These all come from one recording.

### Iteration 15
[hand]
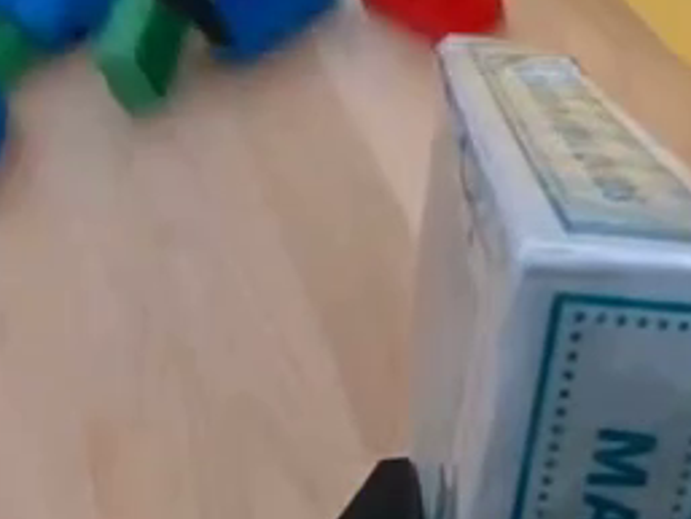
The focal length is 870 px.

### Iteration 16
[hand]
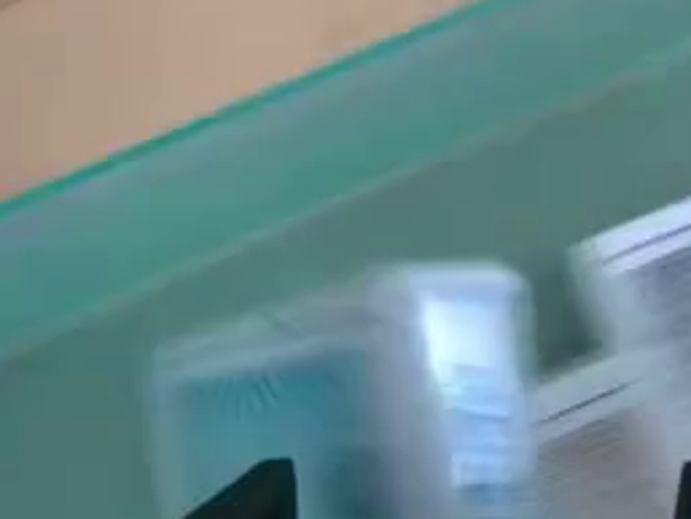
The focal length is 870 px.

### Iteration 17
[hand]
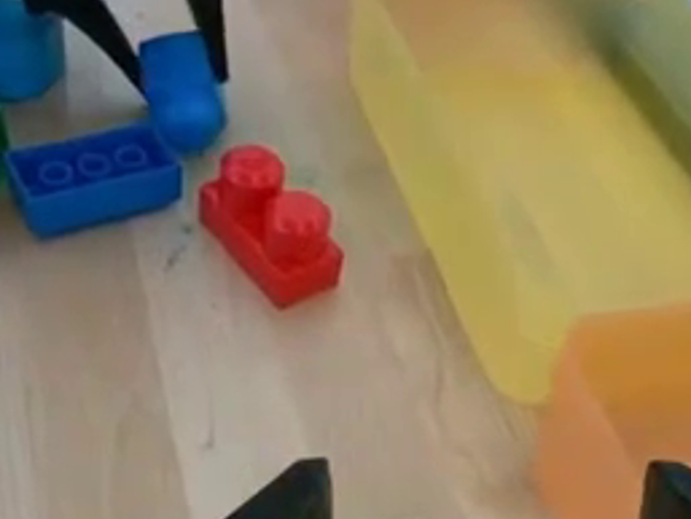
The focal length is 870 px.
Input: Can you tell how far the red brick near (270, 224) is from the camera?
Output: About 34.9 centimeters
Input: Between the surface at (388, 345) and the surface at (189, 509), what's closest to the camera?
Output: The surface at (189, 509)
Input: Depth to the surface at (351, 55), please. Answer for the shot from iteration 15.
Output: About 39.5 centimeters
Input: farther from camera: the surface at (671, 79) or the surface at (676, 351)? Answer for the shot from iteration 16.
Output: The surface at (671, 79)
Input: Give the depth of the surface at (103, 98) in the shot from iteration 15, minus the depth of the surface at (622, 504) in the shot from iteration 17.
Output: 16.5 centimeters
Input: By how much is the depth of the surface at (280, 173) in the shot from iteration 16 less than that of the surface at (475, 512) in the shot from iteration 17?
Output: 9.6 centimeters
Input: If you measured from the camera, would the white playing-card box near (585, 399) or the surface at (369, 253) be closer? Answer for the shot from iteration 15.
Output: The white playing-card box near (585, 399)
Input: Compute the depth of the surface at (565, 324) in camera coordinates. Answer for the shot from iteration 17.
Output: About 28.7 centimeters
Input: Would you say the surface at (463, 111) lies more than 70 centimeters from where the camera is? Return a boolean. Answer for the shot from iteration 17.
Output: False
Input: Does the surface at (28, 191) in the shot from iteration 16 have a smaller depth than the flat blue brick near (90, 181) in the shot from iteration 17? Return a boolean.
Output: True
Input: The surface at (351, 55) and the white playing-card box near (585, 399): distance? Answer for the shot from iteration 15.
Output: About 35.5 centimeters
